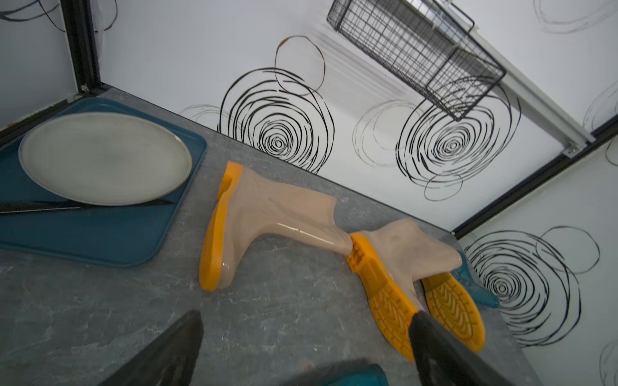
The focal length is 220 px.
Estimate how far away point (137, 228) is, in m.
0.313
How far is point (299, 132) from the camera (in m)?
0.601
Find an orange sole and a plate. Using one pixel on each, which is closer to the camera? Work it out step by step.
Orange sole: pixel (211, 259), depth ≈ 26.6 cm
Plate: pixel (101, 158), depth ≈ 33.7 cm
Comparison: 26.6 < 33.7
Answer: orange sole
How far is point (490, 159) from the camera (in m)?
0.652
